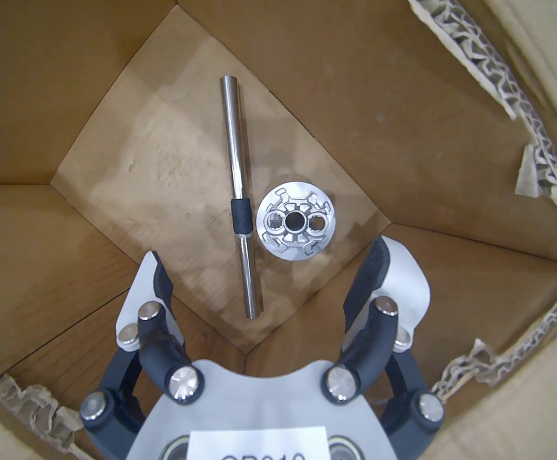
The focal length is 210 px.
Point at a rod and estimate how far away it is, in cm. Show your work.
Position in the image: (242, 221)
Edge pixels: (227, 75), (253, 318)
Size in pixels = sqrt((253 - 227)^2 + (318 - 75)^2) = 244 px
Physical size ≈ 22.9 cm
Depth = focal length * physical size / size in pixels = 210 * 22.9 / 244 = 19.7 cm
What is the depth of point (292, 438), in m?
0.05
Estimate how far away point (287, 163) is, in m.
0.20
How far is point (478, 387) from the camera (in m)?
0.07
